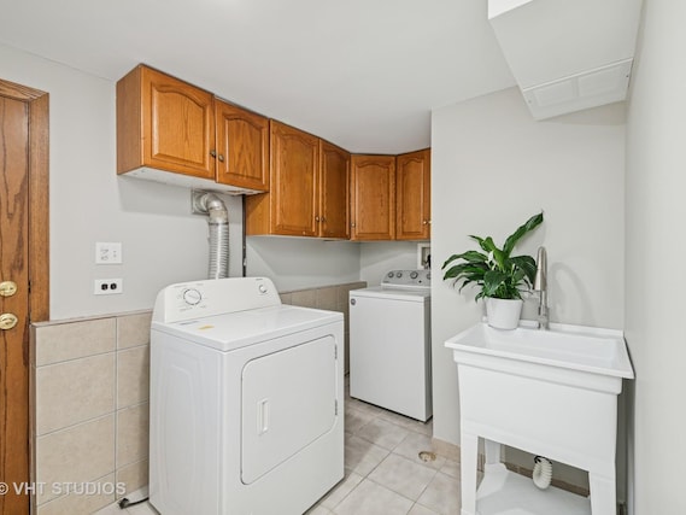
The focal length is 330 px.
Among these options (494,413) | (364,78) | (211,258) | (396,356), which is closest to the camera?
(494,413)

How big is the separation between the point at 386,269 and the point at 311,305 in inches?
40.3

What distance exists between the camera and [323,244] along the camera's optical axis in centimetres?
330

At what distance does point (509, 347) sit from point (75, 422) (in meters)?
2.23

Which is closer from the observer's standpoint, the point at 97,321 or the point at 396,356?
the point at 97,321

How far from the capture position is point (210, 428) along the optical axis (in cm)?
137

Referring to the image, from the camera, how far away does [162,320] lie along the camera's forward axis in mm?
1693

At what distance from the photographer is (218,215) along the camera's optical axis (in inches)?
85.4

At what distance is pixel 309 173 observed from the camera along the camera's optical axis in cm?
261

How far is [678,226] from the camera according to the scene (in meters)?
0.64

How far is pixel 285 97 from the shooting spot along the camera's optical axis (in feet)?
6.59

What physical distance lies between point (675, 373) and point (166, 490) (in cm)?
200

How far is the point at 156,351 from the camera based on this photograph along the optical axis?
65.8 inches

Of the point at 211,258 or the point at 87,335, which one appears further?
the point at 211,258

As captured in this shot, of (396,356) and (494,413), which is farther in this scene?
(396,356)

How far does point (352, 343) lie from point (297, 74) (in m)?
2.13

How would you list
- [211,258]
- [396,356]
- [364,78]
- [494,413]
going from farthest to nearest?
1. [396,356]
2. [211,258]
3. [364,78]
4. [494,413]

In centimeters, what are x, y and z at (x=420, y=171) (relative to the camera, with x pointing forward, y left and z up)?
(302, -70, 78)

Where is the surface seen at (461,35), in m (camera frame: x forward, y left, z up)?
(1.44, -0.52, 0.97)

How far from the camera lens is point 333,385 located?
1835mm

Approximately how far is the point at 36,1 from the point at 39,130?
58cm

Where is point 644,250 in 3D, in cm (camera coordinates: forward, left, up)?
(101, -91, 2)

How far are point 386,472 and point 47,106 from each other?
8.78 ft
